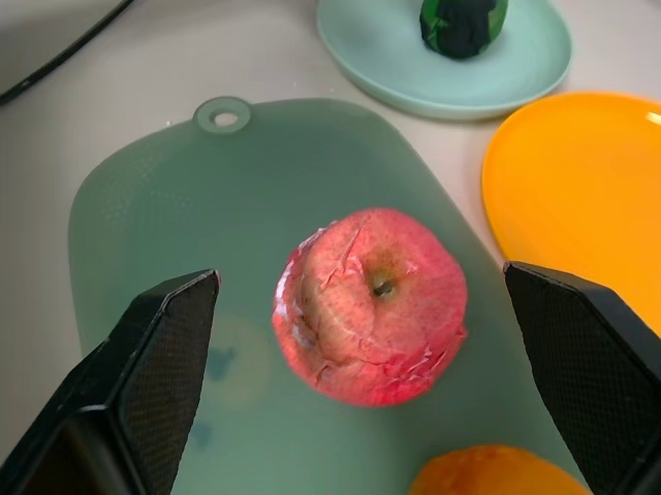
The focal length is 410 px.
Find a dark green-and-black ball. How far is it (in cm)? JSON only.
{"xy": [462, 22], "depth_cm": 29.6}
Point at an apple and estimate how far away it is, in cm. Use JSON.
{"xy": [371, 304], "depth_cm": 14.9}
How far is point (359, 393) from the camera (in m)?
0.16
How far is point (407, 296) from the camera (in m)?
0.15
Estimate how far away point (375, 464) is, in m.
0.17
